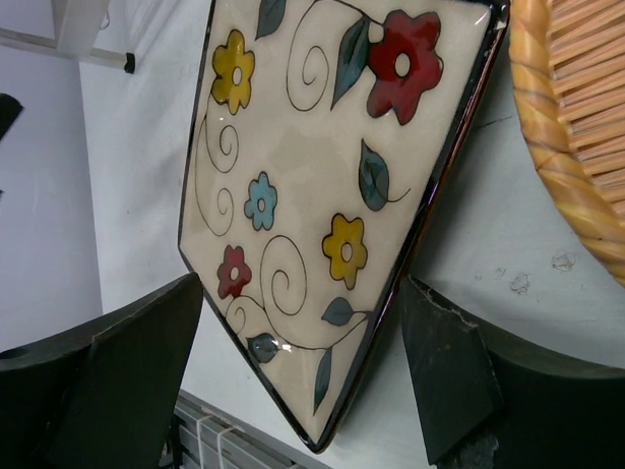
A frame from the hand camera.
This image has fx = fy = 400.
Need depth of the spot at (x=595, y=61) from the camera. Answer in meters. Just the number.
0.097

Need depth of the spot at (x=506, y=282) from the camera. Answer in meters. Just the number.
0.135

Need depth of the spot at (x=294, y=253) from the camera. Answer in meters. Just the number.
0.218

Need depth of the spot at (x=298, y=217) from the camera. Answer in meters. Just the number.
0.214

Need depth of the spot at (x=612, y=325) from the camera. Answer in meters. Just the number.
0.111

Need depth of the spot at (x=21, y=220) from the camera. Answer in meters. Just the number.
0.712

